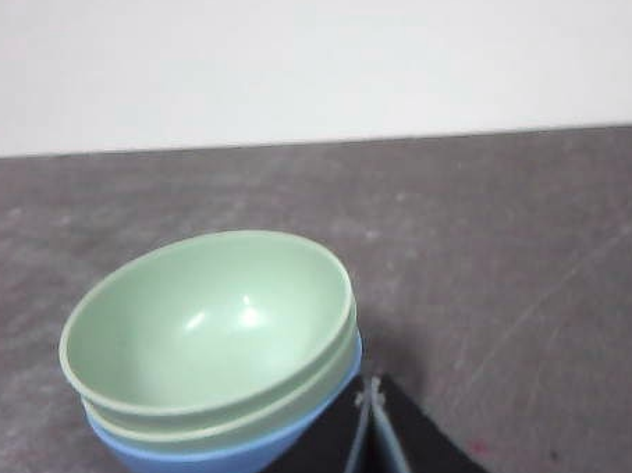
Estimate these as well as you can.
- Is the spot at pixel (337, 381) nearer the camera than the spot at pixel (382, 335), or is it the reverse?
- The spot at pixel (337, 381)
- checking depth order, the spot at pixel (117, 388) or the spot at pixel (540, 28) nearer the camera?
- The spot at pixel (117, 388)
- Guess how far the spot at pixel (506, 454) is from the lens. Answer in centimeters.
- 30.5 cm
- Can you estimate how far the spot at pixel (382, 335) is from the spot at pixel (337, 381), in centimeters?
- 13.3 cm
